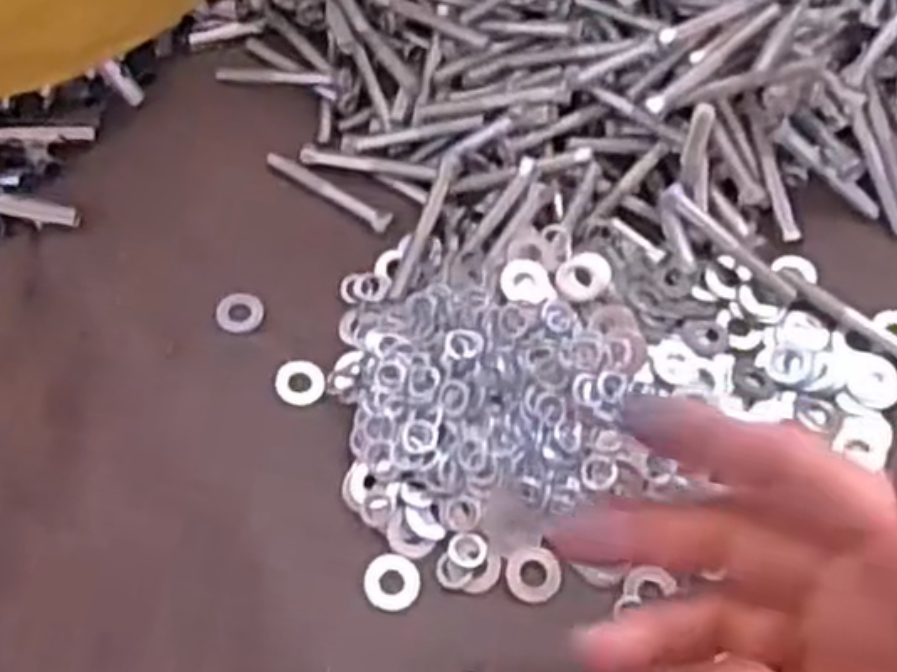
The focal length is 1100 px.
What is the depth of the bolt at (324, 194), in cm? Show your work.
Edge pixels: (266, 157), (389, 227)
Actual size ≈ 5.4 cm
Apparent size = √((389 − 266)² + (227 − 157)²) = 142 px
Depth = focal length × actual size / apparent size = 1100 × 5.4 / 142 = 41.8 cm
